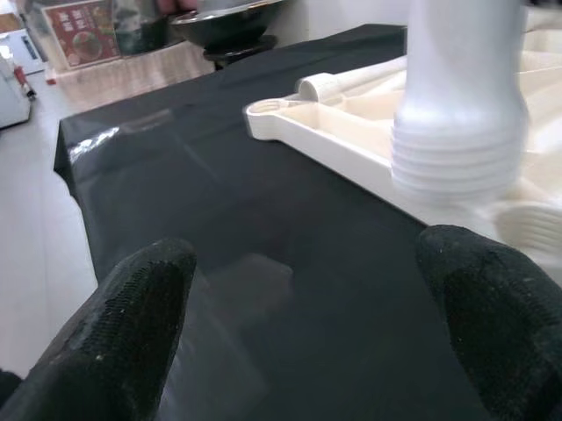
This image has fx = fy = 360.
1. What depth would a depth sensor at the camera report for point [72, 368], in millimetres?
Its depth is about 56 millimeters.
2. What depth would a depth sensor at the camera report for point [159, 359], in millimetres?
Its depth is about 72 millimeters.
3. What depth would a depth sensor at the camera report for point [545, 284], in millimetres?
Its depth is about 65 millimeters.
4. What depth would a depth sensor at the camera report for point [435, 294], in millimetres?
Its depth is about 91 millimeters.
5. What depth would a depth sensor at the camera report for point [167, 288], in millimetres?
Its depth is about 80 millimeters.
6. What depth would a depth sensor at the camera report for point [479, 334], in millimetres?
Its depth is about 74 millimeters.
